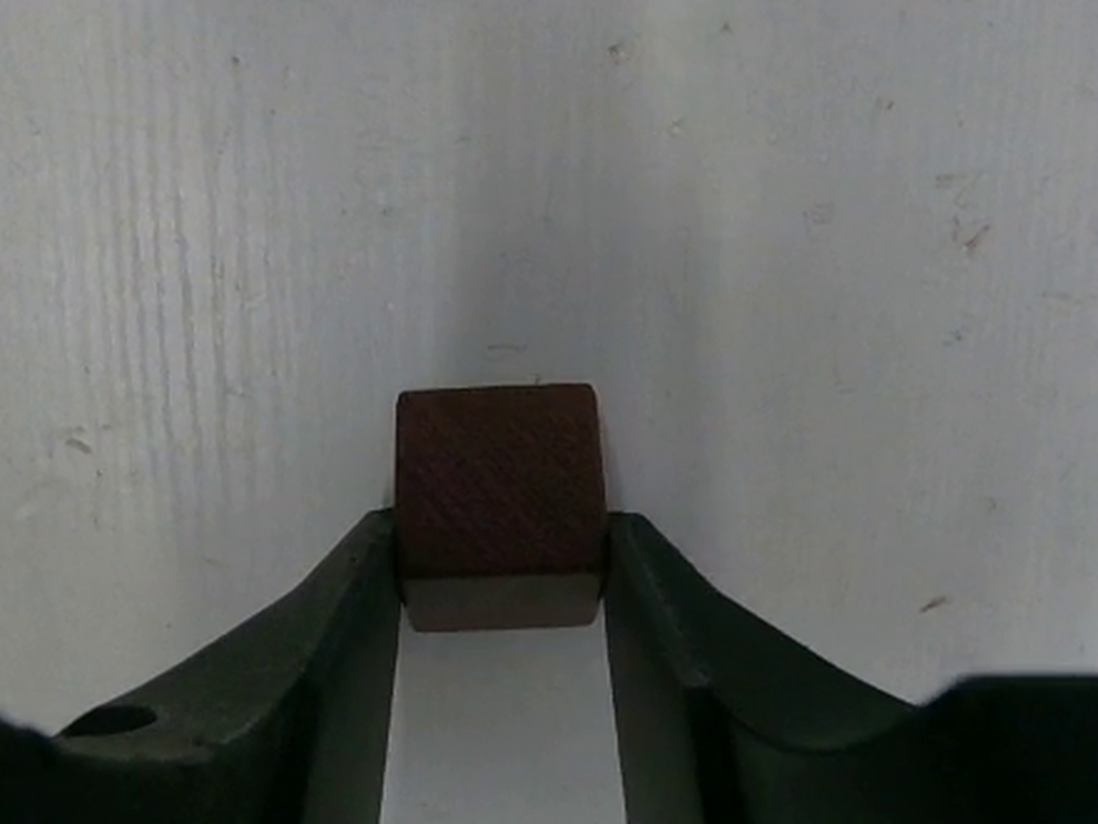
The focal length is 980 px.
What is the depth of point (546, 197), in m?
0.139
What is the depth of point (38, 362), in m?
0.144
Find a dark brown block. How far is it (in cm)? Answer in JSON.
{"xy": [501, 511], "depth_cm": 13.8}
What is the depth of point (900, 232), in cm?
14.1
